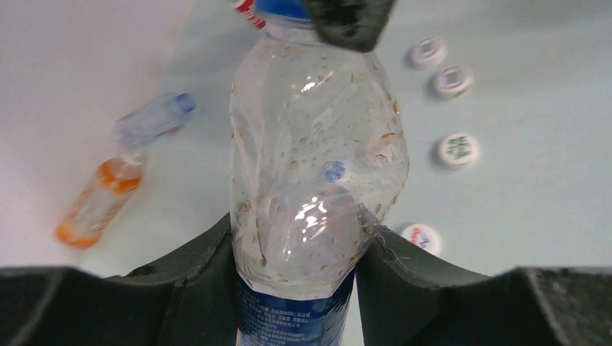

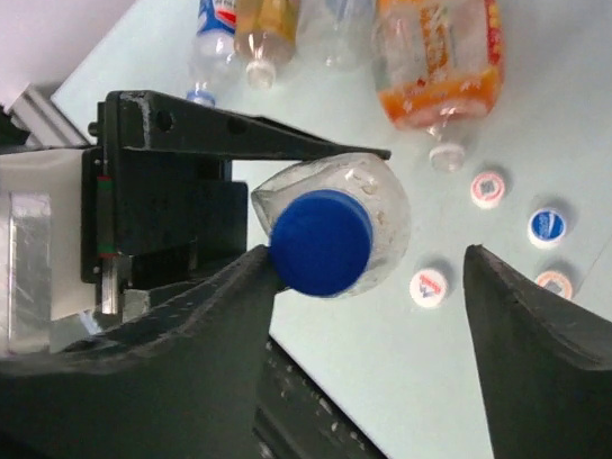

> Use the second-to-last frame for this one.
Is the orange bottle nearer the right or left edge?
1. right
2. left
2
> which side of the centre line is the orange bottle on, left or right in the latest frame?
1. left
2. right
2
